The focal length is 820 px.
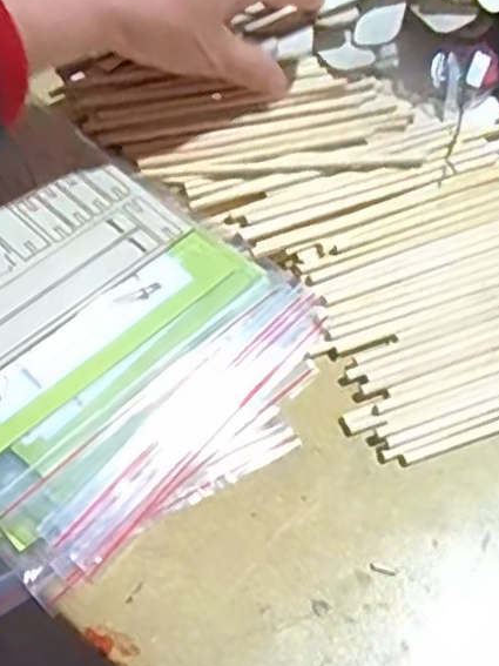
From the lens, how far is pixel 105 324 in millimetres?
374

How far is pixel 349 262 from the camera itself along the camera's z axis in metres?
0.410

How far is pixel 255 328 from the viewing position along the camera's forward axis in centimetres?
37.7

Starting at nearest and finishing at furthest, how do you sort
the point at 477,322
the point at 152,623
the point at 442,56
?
the point at 152,623 → the point at 477,322 → the point at 442,56

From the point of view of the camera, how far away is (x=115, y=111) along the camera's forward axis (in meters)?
0.453

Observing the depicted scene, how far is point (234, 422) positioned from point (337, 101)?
204 millimetres

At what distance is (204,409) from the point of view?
360mm

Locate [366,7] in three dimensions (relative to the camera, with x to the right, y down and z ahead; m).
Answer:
(0.069, -0.192, 0.481)

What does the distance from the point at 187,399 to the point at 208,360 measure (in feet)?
0.068

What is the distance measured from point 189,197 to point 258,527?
0.179m

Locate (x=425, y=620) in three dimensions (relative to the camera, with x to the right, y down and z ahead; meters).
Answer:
(0.070, 0.114, 0.327)

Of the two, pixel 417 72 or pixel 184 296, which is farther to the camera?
pixel 417 72

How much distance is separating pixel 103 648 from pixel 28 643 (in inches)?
28.76

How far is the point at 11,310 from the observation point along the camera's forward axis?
1.230 ft

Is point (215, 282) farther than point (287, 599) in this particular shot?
Yes

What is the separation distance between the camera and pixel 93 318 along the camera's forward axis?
0.375m

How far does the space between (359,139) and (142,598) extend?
0.263 meters

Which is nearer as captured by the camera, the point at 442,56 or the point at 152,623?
the point at 152,623

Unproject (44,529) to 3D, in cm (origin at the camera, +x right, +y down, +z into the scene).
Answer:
(-8.1, 7.7, 32.6)

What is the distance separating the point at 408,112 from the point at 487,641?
11.17 inches

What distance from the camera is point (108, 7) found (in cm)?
34.9

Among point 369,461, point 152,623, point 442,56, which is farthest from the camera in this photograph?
point 442,56

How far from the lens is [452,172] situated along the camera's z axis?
0.438 metres
